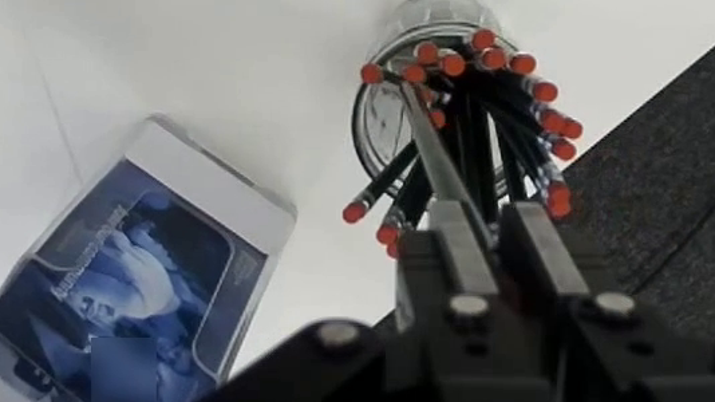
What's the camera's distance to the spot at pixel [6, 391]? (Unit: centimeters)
40.0 centimeters.
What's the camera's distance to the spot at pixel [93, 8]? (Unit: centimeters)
51.1 centimeters.
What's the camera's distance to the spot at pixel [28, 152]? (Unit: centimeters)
54.8 centimeters.
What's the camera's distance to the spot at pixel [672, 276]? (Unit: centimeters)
136.1 centimeters.
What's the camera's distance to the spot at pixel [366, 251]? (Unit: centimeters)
55.5 centimeters.
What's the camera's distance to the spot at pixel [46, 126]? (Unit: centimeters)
54.1 centimeters.
